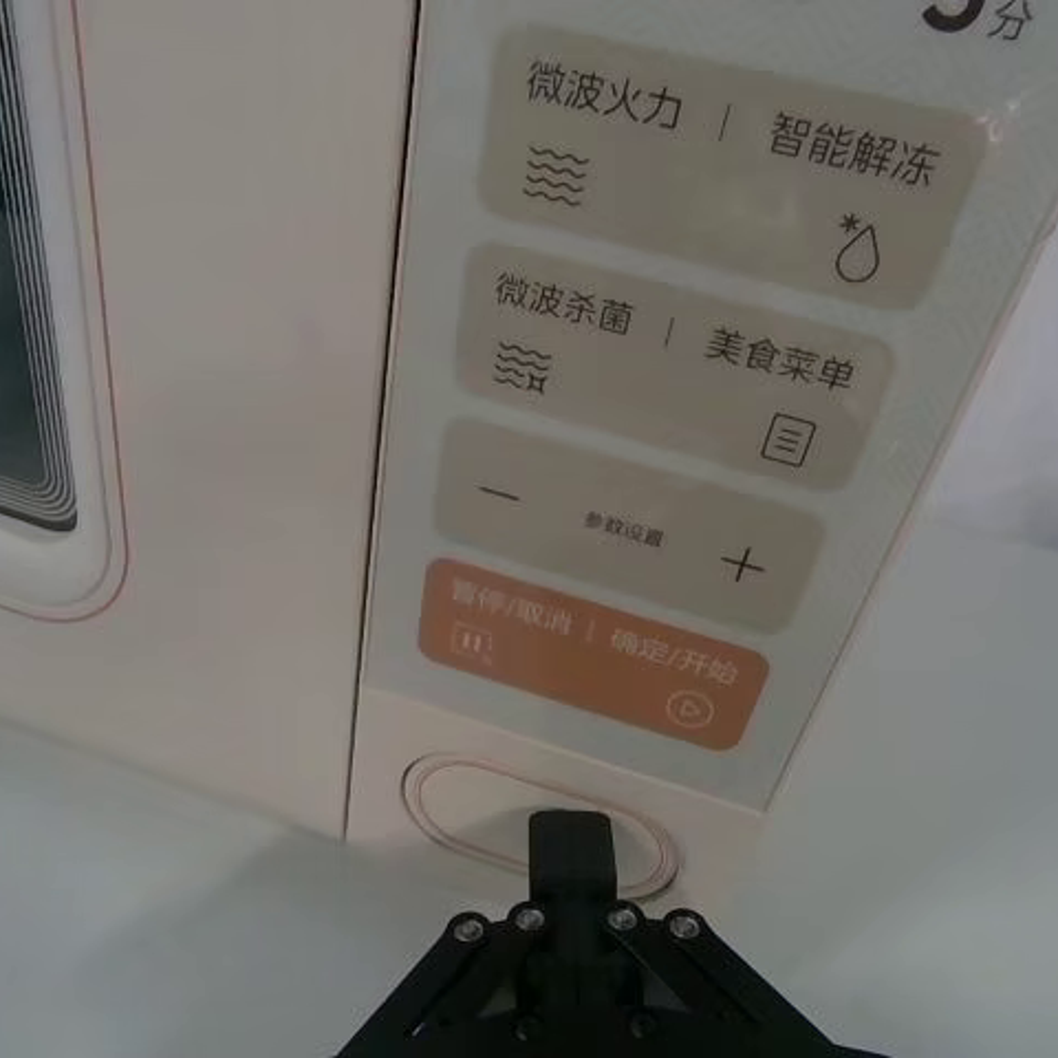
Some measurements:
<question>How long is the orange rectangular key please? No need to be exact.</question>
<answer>around 0.06 m</answer>
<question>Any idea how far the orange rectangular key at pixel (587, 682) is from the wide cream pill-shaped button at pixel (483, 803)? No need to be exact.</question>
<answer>0.04 m</answer>
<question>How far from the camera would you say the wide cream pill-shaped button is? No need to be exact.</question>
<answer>Estimated at 0.17 m.</answer>
